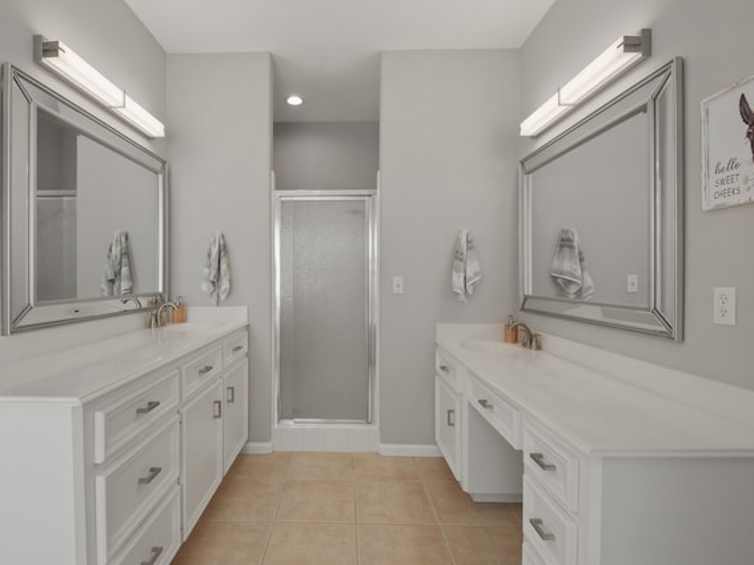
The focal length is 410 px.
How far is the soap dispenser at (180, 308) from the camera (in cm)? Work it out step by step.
Endpoints: (179, 295), (179, 323)
Actual span ≈ 18.4 cm
Span in the image = 323 − 295 = 28 px
Depth = focal length × actual span / span in the image = 410 × 18.4 / 28 = 269.4 cm
